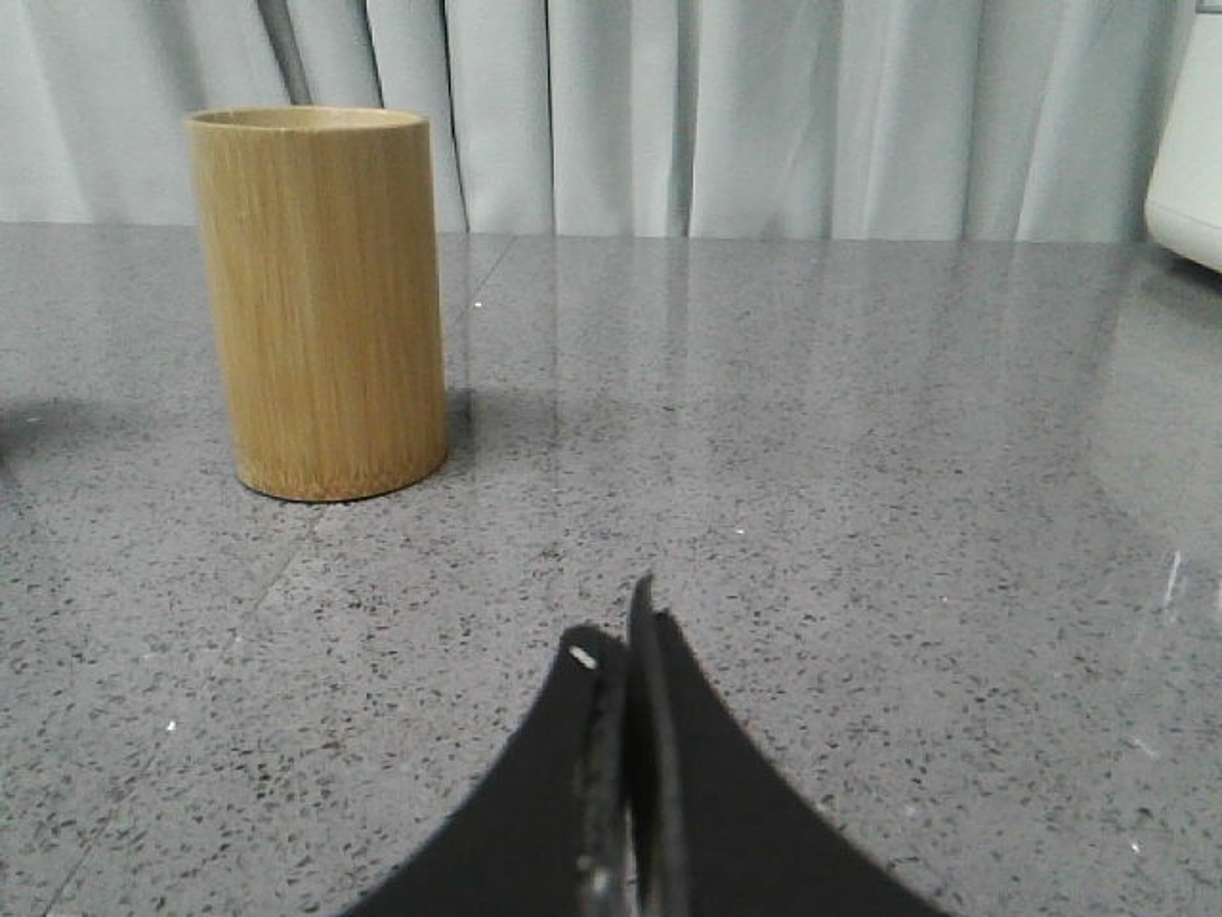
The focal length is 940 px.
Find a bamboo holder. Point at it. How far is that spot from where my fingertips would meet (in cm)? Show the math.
Where the fingertips would meet: at (629, 694), depth ≈ 11.7 cm
Bamboo holder: at (327, 304), depth ≈ 31.4 cm
Ahead = object depth - fingertip depth = 31.4 - 11.7 = 19.7 cm
Right of the fingertips ≈ -9.6 cm
Down from the fingertips ≈ -7.6 cm
Total distance = √(ahead² + right² + down²) = √(19.7² + (-9.6)² + (-7.6)²) = 23.2 cm
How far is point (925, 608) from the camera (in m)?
0.28
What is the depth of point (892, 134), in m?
0.70
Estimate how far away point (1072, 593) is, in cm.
29.2
